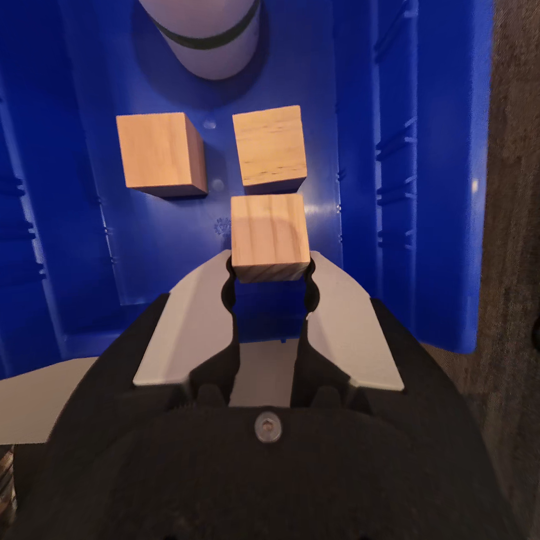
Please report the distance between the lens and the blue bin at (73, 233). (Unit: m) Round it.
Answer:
0.15 meters.
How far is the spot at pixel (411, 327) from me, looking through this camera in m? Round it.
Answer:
0.11 meters.
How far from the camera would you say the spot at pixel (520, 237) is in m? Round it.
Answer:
0.92 meters.
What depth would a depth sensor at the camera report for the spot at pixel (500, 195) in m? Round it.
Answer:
0.89 meters.
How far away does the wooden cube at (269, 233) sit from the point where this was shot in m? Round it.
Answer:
0.11 meters.
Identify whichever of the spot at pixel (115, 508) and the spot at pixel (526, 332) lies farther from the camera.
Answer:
The spot at pixel (526, 332).
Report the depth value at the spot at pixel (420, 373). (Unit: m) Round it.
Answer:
0.06 meters.
